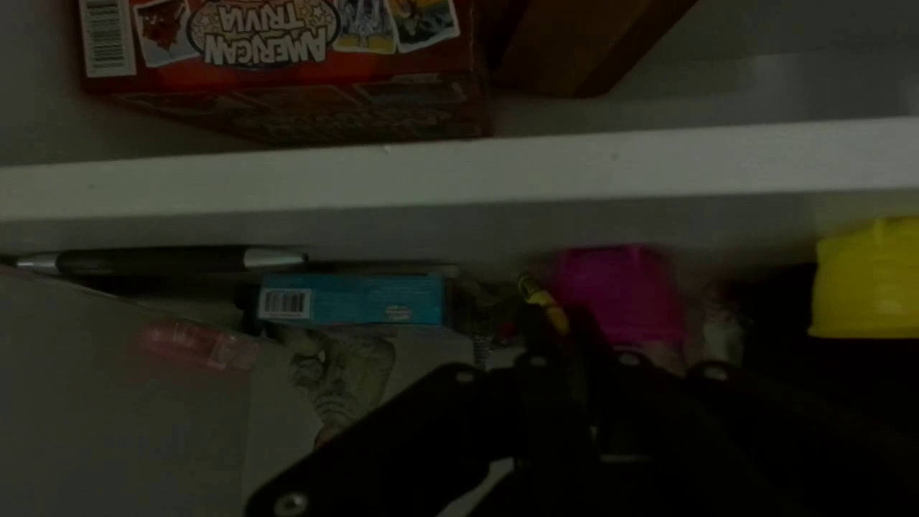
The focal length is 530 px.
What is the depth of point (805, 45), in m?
0.53
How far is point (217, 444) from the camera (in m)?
0.52
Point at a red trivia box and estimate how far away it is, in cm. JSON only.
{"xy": [287, 65], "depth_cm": 34.1}
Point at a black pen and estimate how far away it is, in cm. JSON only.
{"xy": [159, 259], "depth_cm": 22.2}
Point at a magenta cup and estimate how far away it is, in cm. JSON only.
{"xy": [621, 291], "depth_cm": 19.8}
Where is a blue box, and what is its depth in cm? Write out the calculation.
Position in the image: (352, 298)
Opposite edges: (258, 297), (444, 299)
Apparent span = sqrt((444 - 258)**2 + (299 - 297)**2) = 186 px
Actual span ~ 8.7 cm
Depth = focal length * actual span / apparent span = 530 * 8.7 / 186 = 24.8 cm
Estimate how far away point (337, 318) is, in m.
0.23
